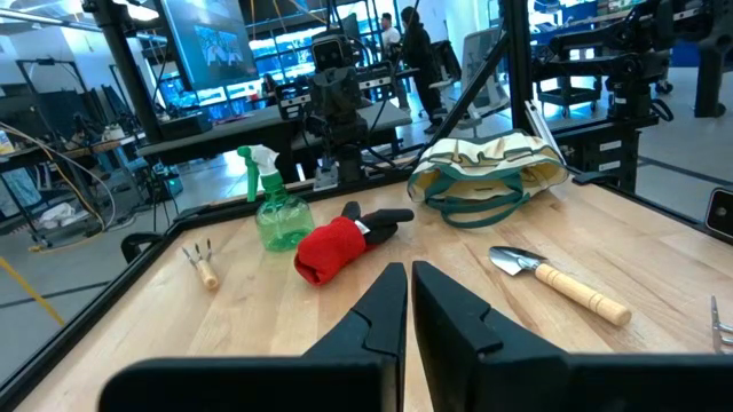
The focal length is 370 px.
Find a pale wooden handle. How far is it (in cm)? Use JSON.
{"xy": [612, 310], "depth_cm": 29.8}
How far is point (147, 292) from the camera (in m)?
0.538
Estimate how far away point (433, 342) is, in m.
0.082
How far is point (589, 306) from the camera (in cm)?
31.5
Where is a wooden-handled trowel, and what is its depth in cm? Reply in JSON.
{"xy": [512, 259], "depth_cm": 41.2}
